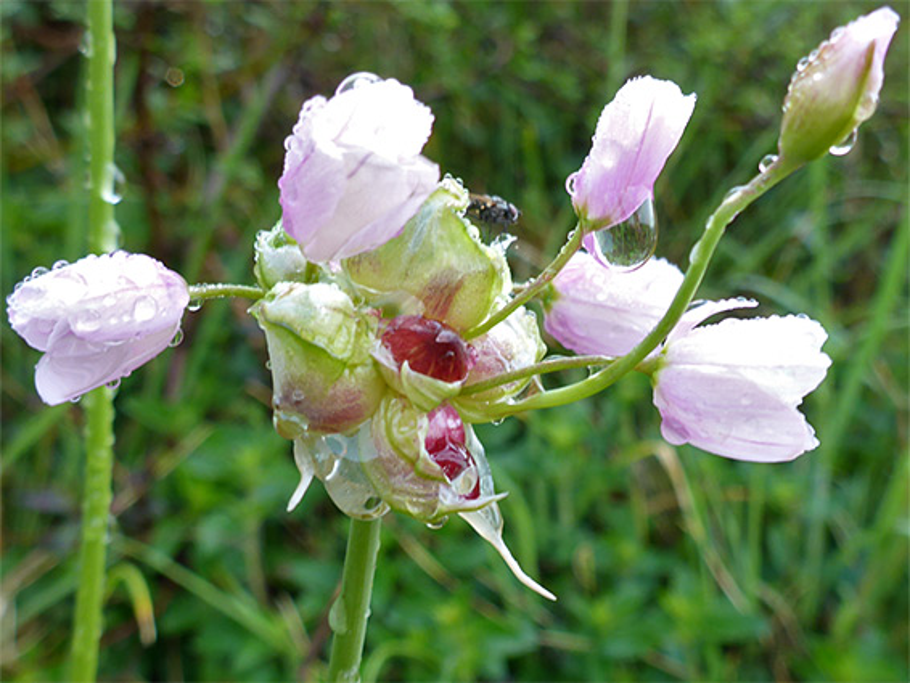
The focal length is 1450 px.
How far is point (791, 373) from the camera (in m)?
0.091
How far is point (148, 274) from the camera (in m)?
0.090
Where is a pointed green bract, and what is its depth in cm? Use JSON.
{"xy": [434, 265], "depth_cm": 9.1}
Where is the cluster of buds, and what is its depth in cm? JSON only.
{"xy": [452, 298], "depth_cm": 9.2}
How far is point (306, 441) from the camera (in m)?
0.091
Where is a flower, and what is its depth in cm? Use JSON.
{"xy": [97, 320], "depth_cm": 8.8}
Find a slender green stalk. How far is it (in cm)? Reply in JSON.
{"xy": [676, 306], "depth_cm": 8.2}
